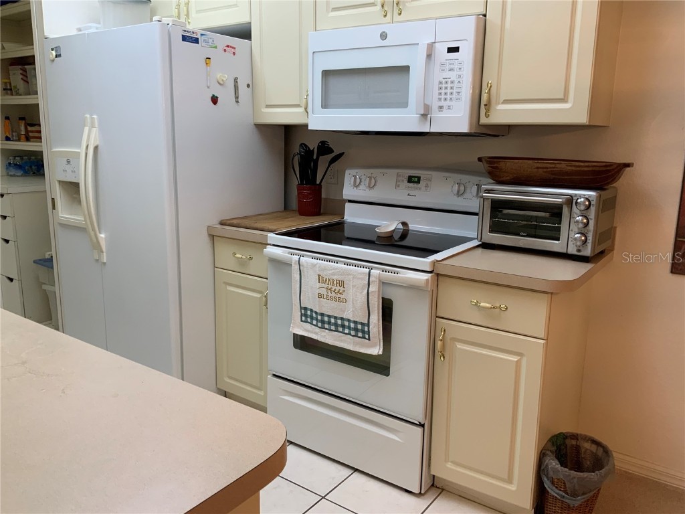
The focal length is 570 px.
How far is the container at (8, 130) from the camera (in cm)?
462.2
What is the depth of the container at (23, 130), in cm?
447.5
